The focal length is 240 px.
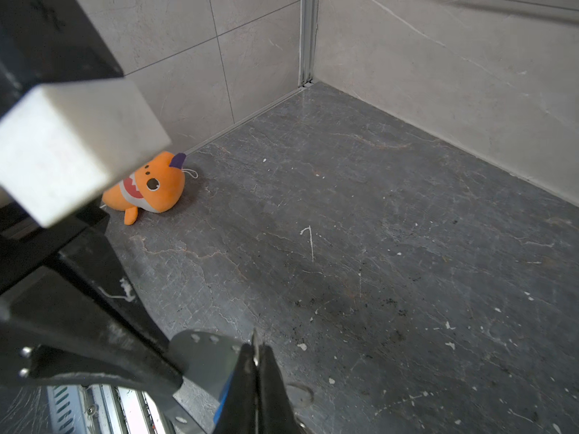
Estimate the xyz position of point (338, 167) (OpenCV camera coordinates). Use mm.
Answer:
(103, -101, 555)

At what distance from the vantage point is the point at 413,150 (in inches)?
22.75

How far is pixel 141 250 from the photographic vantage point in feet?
1.45

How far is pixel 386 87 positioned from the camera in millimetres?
654

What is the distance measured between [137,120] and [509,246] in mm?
555

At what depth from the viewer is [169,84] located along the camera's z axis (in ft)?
1.80

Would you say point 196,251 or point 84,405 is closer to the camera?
point 84,405

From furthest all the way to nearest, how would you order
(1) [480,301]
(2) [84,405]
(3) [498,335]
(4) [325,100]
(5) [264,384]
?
(4) [325,100], (1) [480,301], (3) [498,335], (2) [84,405], (5) [264,384]

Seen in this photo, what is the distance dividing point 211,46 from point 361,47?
377 millimetres

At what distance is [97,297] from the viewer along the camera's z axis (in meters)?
0.10

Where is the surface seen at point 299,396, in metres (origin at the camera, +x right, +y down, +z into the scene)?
(0.011, 0.220, 0.322)

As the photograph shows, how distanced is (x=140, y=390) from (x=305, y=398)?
27.0cm

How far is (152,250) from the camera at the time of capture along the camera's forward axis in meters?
0.44

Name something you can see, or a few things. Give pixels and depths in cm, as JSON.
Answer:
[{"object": "orange plush toy", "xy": [148, 188], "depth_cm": 42.9}]

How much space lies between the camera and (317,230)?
0.46 m

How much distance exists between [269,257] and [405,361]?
0.780ft

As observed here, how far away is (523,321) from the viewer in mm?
382

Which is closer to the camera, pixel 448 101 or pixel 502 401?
pixel 502 401
